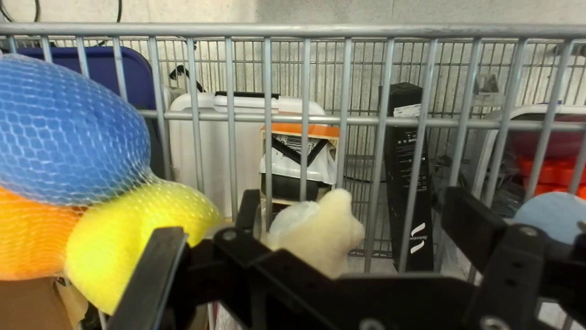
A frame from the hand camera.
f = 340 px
> Guess how far pixel column 59, row 223 is from the lens.
16.3 cm.
> Out of the shelf located at column 293, row 30 and pixel column 306, row 15, which is closer in?
The shelf located at column 293, row 30.
> Please report the distance between the lens and pixel column 103, row 302.
16.1 cm.
> From this vantage point, how far off is pixel column 135, row 141?
15.9 cm.
> As seen in the photo, which lies farther from the camera: pixel column 56, row 295 or pixel column 128, row 24?
Pixel column 56, row 295.
> Between the shelf located at column 293, row 30 and pixel column 56, row 295, how far is it?
23.9 cm.
